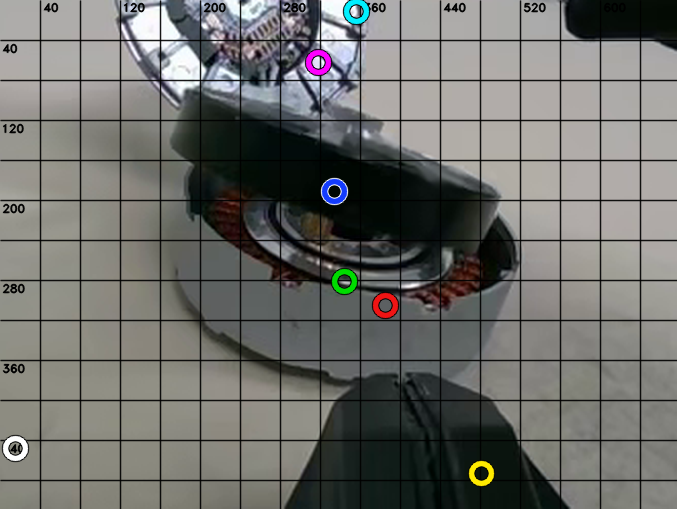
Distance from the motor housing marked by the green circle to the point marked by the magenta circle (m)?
0.104 m.
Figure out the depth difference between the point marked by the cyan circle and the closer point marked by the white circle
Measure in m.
0.129 m.
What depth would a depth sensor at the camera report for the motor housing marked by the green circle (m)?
0.195 m.
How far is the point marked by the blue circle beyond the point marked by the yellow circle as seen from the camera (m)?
0.107 m.
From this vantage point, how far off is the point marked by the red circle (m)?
0.183 m.
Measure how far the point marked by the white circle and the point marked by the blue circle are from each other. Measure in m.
0.085 m.
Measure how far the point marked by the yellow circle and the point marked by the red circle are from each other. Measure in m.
0.113 m.
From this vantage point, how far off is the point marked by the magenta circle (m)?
0.271 m.
